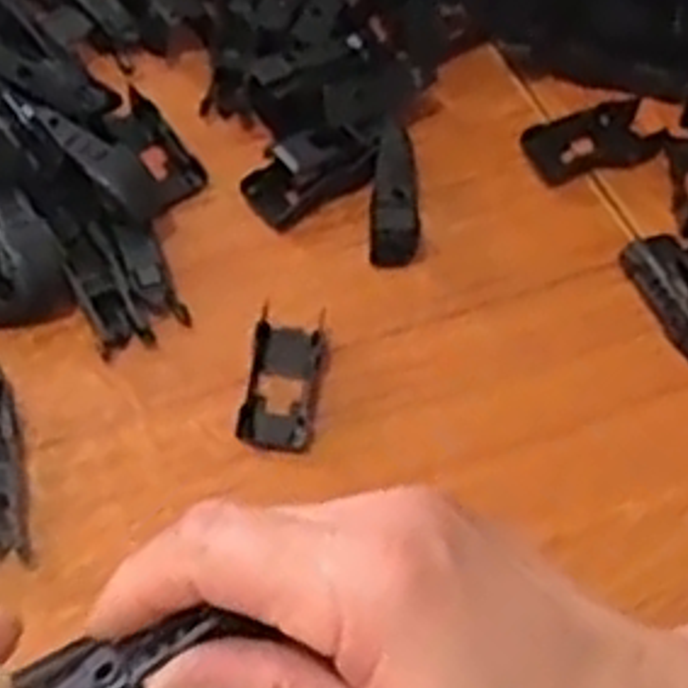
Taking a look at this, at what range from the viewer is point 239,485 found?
459 millimetres

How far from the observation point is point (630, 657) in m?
0.31

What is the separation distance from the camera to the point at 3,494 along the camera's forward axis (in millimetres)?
443

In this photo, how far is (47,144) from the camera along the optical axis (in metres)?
0.51

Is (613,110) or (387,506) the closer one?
(387,506)

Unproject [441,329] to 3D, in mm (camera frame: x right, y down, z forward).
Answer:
(35, -5, 507)

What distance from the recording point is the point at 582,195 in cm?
55.6

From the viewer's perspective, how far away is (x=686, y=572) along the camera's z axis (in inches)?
17.99

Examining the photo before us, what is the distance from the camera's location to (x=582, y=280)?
1.740 ft

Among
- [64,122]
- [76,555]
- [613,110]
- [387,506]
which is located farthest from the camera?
[613,110]

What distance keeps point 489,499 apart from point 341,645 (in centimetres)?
17.3

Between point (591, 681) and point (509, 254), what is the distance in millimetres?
255

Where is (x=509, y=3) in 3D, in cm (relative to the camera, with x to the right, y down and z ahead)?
(7.0, -14.5, 60.7)

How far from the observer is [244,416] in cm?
47.0

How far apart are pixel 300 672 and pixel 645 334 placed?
0.811 feet

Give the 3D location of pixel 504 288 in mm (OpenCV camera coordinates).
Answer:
(59, -21, 527)

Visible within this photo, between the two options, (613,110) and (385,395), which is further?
(613,110)

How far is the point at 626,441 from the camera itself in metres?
0.49

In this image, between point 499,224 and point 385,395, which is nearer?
point 385,395

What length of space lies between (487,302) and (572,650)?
231mm

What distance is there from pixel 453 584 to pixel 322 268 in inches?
9.34

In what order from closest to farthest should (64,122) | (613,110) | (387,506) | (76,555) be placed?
(387,506), (76,555), (64,122), (613,110)

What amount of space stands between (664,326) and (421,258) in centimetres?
9.2
